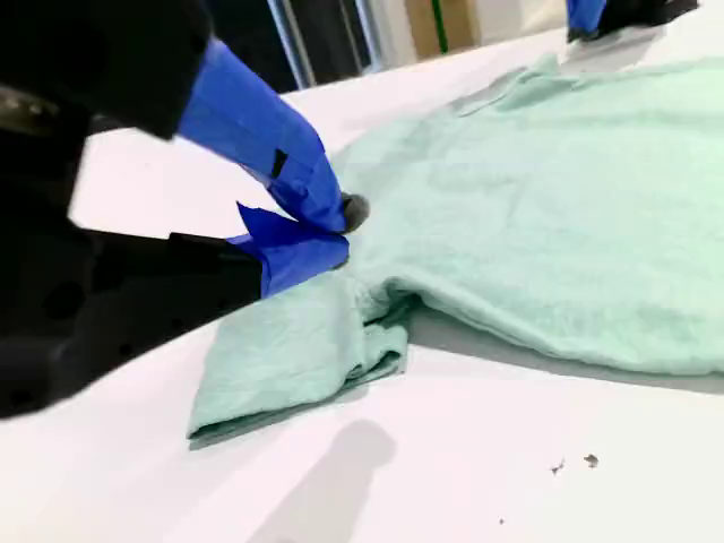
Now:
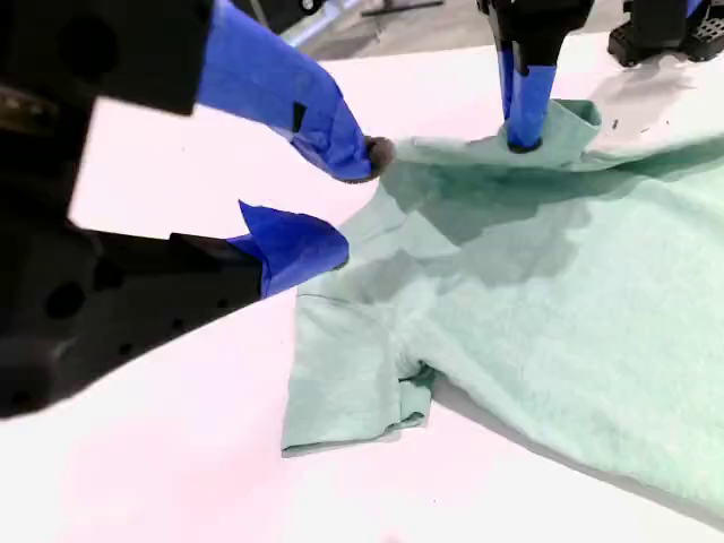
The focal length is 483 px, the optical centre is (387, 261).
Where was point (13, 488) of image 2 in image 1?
out of view
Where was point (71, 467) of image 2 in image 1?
out of view
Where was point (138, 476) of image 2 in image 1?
[31, 447]
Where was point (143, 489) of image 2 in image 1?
[34, 458]
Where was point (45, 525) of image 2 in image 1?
out of view
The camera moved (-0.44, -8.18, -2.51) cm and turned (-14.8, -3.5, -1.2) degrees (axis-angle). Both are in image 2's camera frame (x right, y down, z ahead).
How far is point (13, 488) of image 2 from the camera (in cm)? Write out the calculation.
Match in image 1: out of view, so can't triangulate
Depth: about 23.4 cm
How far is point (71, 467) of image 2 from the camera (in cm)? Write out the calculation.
Match in image 1: out of view, so can't triangulate
Depth: about 23.1 cm
